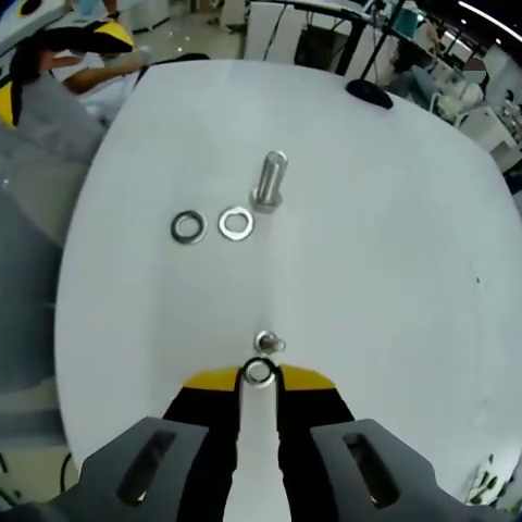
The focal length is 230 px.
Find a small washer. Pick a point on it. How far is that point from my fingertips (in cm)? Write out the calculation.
Where the fingertips would meet: pixel (258, 370), depth ≈ 12.5 cm
Small washer: pixel (237, 211), depth ≈ 22.5 cm
Forward = object depth - fingertip depth = 22.5 - 12.5 = 10.0 cm
Right of the fingertips ≈ -1.8 cm
Down from the fingertips ≈ -11.5 cm
Straight-line distance = √(forward² + right² + down²) = √(10.0² + (-1.8)² + (-11.5)²) = 15.3 cm
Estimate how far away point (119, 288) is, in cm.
19.2
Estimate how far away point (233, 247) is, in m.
0.214
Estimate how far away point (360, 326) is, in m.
0.204
